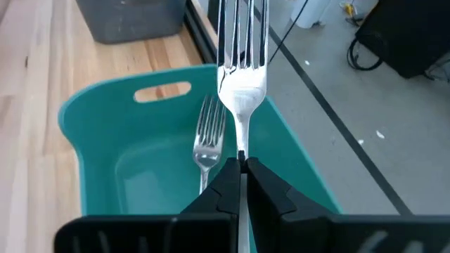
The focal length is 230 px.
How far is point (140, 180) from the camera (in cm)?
20.2
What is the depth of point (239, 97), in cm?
11.2
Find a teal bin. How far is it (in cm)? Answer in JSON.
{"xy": [130, 136], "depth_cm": 20.6}
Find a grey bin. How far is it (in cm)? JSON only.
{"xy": [122, 20], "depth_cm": 28.2}
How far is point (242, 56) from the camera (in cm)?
11.5
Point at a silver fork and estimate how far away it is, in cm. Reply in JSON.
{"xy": [209, 131], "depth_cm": 21.3}
